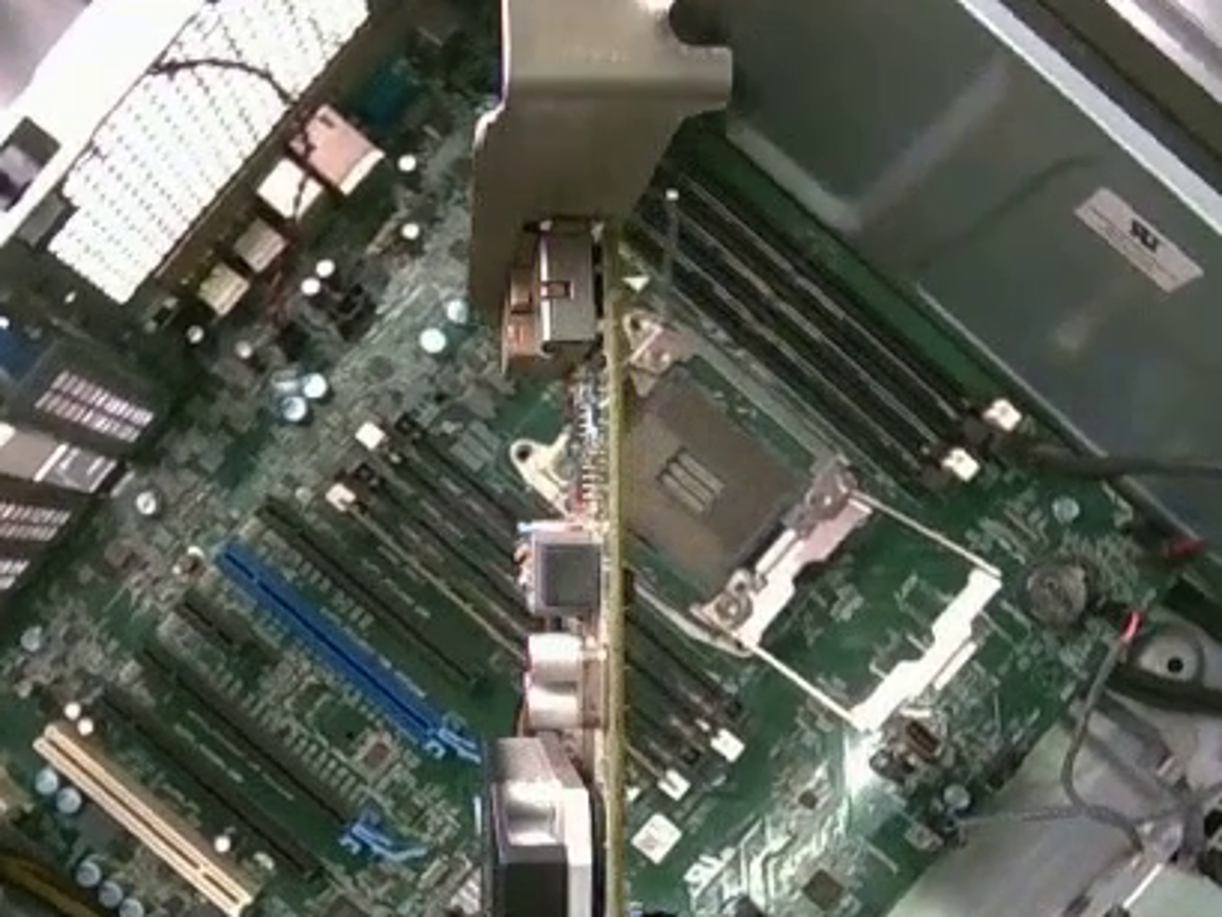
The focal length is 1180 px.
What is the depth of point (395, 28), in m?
0.360
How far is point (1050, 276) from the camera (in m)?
0.316
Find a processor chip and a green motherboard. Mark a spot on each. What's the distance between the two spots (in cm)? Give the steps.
Processor chip: at (709, 491), depth ~ 38.4 cm
Green motherboard: at (279, 631), depth ~ 38.6 cm
Gap across the image ~ 14.8 cm
Depth gap = 38.6 - 38.4 = 0.2 cm
Total distance = sqrt(gap across the image**2 + depth gap**2) = sqrt(14.8**2 + 0.2**2) = 14.8 cm
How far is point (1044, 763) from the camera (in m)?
0.390
